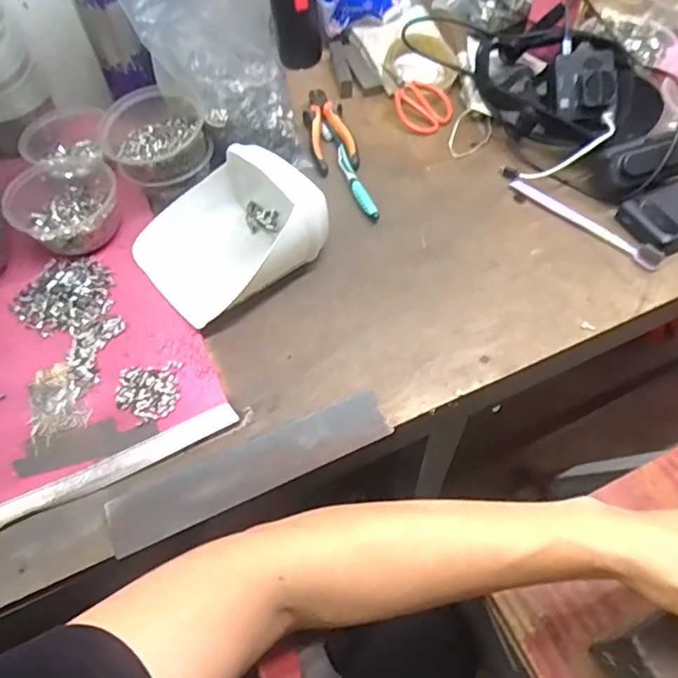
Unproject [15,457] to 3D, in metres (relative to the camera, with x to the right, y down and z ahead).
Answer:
(-0.286, 0.104, 0.477)

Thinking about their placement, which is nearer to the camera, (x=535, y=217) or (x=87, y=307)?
(x=87, y=307)

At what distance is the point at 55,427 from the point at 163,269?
0.18m

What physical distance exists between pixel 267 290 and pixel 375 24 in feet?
1.60

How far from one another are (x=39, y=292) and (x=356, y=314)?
32.7cm

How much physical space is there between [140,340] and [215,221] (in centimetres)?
16.0

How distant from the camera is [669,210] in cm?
58.1

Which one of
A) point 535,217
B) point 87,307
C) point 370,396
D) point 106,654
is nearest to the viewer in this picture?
point 106,654

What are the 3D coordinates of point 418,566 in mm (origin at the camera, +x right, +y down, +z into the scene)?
(46, 132, 314)

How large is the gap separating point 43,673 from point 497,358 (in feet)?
1.38

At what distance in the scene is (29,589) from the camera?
1.401 ft

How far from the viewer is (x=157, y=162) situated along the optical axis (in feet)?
1.88

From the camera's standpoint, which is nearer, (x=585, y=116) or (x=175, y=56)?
(x=175, y=56)

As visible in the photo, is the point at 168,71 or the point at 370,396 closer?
the point at 370,396

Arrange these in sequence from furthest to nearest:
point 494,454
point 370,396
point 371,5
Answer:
point 494,454 → point 371,5 → point 370,396

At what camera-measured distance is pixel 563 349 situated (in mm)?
523

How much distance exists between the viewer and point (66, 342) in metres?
0.54

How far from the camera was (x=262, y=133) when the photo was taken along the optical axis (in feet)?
2.08

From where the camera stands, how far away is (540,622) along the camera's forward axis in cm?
42.9

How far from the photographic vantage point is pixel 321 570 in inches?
12.23

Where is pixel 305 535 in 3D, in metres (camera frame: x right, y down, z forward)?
(-0.020, 0.118, 0.325)

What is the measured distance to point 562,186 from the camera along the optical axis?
2.106 feet

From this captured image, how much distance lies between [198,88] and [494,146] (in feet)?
1.19
